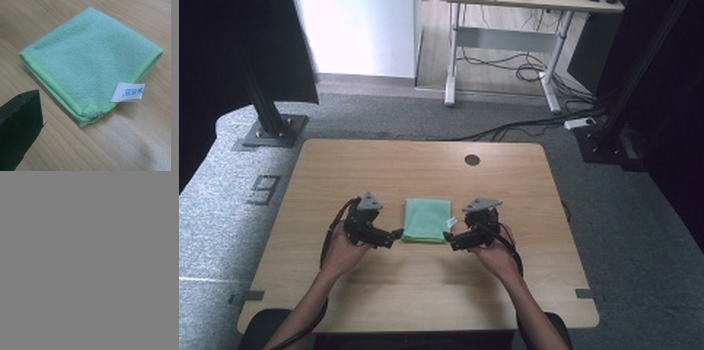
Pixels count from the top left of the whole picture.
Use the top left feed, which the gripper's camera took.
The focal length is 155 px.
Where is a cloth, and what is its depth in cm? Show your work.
Pixel: (90, 64)
Endpoints: (55, 97), (130, 29)
Size in pixels = sqrt((130 - 55)^2 + (97 - 29)^2) = 101 px
Actual size: about 11.8 cm
Depth = focal length * actual size / size in pixels = 155 * 11.8 / 101 = 18.1 cm
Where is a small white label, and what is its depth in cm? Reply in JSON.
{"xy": [127, 92], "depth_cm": 15.3}
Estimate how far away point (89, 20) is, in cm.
20.1
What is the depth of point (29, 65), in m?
0.179
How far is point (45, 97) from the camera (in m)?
0.174
